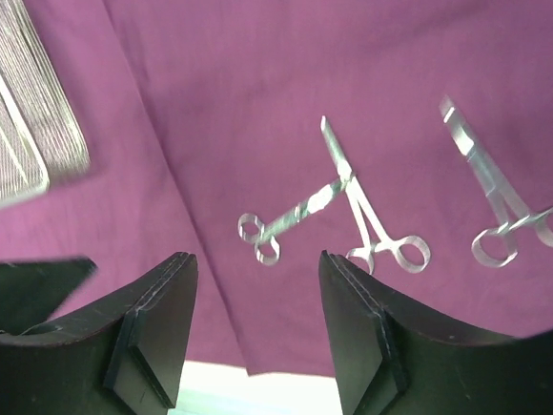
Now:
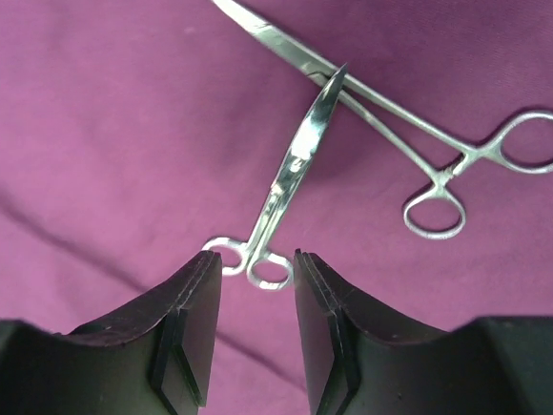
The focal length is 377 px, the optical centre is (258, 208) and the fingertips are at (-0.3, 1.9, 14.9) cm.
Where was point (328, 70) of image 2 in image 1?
[347, 178]
